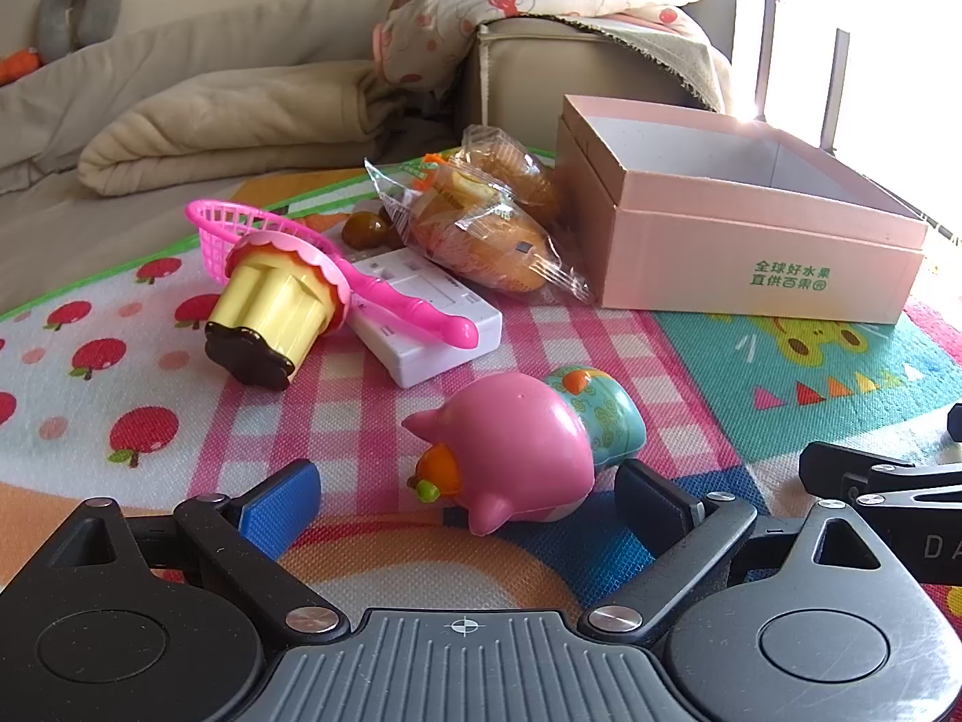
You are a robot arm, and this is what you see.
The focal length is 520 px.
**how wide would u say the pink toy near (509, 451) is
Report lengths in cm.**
It measures about 4.6 cm.

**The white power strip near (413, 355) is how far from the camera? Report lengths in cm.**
It's roughly 18.6 cm from the lens.

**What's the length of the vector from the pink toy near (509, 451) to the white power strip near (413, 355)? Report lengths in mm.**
Looks like 72 mm.

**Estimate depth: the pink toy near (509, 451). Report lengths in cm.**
Roughly 12.4 cm from the viewpoint.

